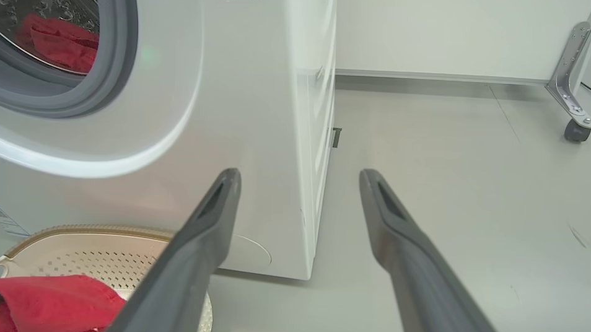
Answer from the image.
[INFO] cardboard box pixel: Not found
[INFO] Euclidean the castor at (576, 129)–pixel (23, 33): 98 cm
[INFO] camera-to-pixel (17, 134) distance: 33 cm
